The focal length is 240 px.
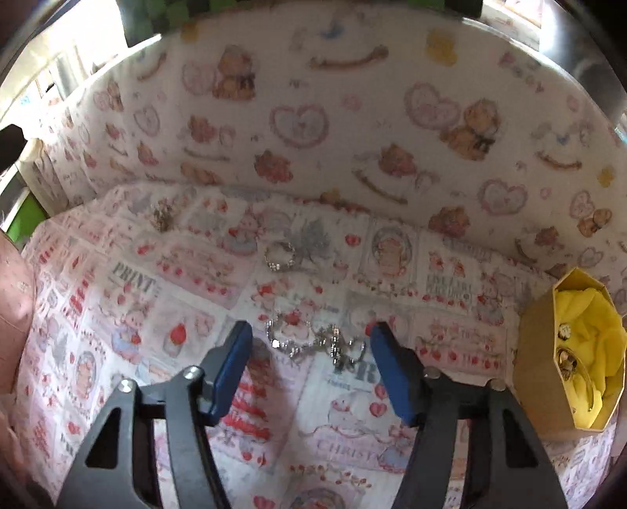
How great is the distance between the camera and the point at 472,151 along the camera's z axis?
97 millimetres

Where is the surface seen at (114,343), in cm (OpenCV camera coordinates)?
(-12.9, 5.2, 11.1)

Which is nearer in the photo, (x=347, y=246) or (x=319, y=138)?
(x=319, y=138)

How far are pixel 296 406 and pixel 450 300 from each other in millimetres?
107

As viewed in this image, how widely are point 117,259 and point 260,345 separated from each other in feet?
0.461

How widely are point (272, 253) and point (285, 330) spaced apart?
0.050 meters

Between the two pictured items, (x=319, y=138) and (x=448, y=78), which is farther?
(x=319, y=138)

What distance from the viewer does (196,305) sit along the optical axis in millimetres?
129

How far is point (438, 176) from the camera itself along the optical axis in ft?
0.392

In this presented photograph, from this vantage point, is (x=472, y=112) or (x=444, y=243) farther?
(x=444, y=243)

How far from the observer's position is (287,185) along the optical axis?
0.167m

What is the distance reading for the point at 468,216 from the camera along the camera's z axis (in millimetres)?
133

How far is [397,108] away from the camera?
9.5 centimetres

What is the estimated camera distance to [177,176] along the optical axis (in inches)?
7.29

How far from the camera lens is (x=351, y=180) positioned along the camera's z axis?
147 mm

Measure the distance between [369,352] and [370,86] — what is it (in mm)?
134

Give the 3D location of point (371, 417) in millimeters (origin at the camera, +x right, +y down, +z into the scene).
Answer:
(29, 76, 98)

